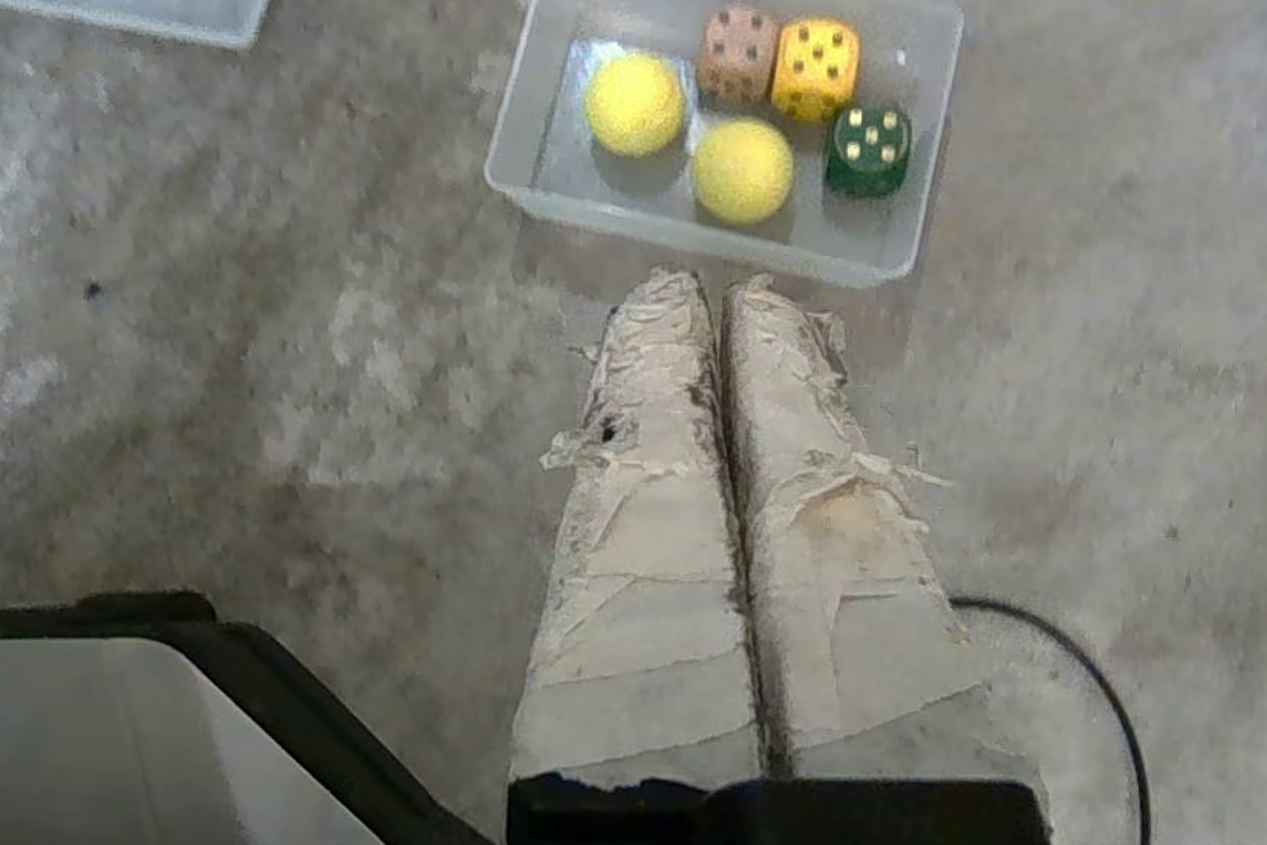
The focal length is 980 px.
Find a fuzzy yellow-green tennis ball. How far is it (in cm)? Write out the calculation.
Position in the image: (634, 95)
Edge pixels: (635, 52), (635, 155)
Apparent size = 155 − 52 = 103 px
True size ≈ 6.4 cm
Depth = focal length × true size / apparent size = 980 × 6.4 / 103 = 60.9 cm
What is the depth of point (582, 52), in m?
0.692
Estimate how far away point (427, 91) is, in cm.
69.5
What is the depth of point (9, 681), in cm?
39.3
